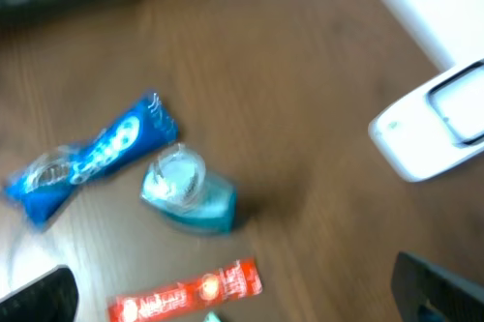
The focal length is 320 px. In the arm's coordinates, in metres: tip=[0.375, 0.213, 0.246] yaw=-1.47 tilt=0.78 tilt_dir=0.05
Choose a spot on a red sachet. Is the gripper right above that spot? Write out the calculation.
Red sachet: at (231, 283)
Where the gripper would land: (214, 288)
Offset right in the picture ≈ 0.019 m
Offset up in the picture ≈ 0.005 m
Picture right, in the arm's axes = (cos(yaw), sin(yaw)) = (cos(-1.47), sin(-1.47)) = (0.101, -0.995)
Picture up, in the arm's axes = (-sin(yaw), cos(yaw)) = (0.995, 0.101)
Move = offset right × picture right + offset up × picture up = 0.019 × (0.101, -0.995) + 0.005 × (0.995, 0.101) = (0.007, -0.018) m
Goal = tip + move = (0.375, 0.213) + (0.007, -0.018) = (0.382, 0.195) m
Distance to move = √(0.007² + (-0.018)²) = 0.019 m
Lined up (within 0.02 m)? 0.019 < 0.02, so yes
